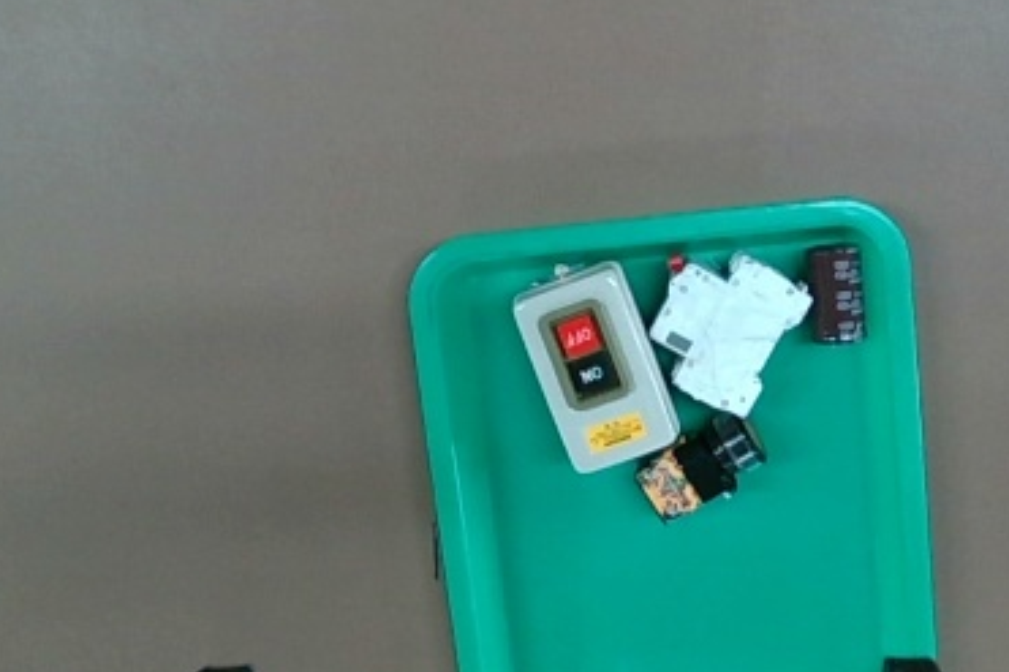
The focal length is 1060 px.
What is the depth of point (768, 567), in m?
0.601
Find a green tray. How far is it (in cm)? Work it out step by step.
Location: (692, 659)
Opposite edges: (440, 531), (922, 484)
Size in pixels = √((922 - 440)² + (531 - 484)²) = 484 px
Actual size ≈ 26.2 cm
Depth = focal length × actual size / size in pixels = 1060 × 26.2 / 484 = 57.4 cm
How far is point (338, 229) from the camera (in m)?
0.575
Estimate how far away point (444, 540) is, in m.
0.573
